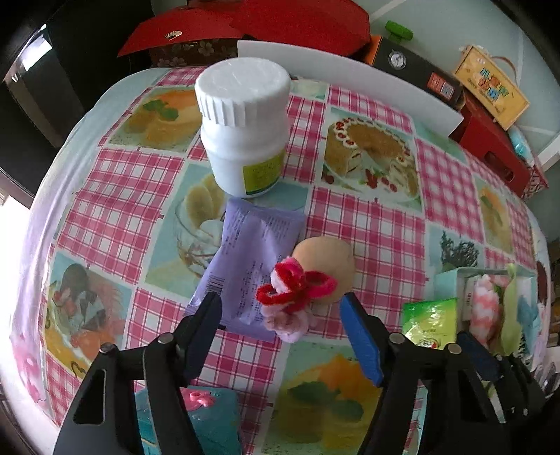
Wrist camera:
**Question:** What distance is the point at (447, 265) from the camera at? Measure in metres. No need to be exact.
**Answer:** Estimated at 0.17 m.

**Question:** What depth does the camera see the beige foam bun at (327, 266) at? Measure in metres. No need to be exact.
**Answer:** Somewhere near 0.15 m.

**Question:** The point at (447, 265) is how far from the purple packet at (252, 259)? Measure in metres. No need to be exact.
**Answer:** About 0.20 m.

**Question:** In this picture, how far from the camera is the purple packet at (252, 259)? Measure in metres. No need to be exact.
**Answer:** That's 0.15 m.

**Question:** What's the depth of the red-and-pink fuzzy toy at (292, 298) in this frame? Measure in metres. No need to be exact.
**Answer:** That's 0.12 m.

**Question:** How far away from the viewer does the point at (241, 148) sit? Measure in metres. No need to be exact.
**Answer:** Around 0.11 m.

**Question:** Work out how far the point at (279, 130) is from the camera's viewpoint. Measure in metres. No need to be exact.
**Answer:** I'd say 0.11 m.

